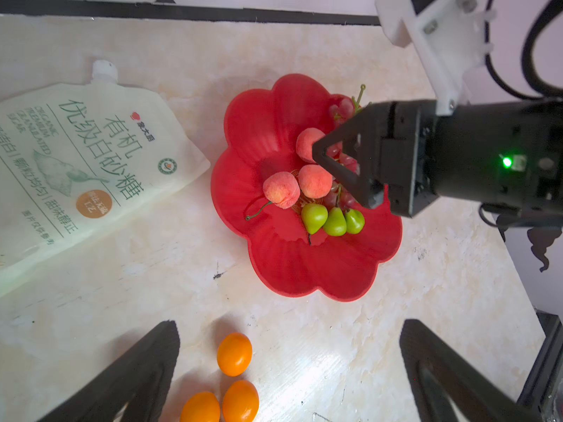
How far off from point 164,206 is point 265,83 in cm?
20.8

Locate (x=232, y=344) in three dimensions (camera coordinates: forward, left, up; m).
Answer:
(0.224, 0.045, -0.114)

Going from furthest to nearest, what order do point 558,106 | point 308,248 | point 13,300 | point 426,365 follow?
point 308,248
point 13,300
point 558,106
point 426,365

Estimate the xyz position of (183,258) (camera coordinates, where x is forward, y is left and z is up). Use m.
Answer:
(0.243, 0.099, -0.044)

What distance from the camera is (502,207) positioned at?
0.137 meters

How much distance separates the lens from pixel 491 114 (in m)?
0.125

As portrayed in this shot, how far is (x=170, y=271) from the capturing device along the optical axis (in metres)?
0.236

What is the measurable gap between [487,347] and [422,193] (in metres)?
0.439

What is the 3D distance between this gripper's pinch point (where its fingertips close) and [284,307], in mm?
189

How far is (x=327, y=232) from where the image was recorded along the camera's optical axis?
0.300 metres

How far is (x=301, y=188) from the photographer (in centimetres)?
29.0

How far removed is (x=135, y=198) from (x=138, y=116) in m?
0.079

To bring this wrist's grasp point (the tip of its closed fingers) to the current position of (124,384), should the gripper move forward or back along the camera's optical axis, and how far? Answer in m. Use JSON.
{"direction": "back", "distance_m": 0.023}

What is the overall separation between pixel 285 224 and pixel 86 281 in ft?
0.647

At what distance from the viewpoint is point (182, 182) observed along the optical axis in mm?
247

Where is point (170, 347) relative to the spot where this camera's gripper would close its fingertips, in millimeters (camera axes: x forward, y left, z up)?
(0, 45, -3)

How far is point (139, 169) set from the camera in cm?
23.2

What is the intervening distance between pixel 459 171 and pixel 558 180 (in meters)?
0.040

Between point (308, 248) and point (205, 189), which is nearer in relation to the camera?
point (205, 189)

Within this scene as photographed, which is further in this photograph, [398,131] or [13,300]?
[13,300]

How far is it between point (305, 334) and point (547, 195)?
24.2 cm

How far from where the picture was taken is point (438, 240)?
41.2 centimetres

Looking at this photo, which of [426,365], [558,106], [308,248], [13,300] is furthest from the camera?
[308,248]

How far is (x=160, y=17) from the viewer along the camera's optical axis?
0.291 meters

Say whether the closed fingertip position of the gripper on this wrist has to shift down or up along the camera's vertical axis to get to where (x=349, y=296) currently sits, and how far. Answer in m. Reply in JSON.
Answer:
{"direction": "down", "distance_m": 0.039}

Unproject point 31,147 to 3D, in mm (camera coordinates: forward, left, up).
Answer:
(200, 209, 49)

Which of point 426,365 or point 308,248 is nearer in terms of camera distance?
point 426,365
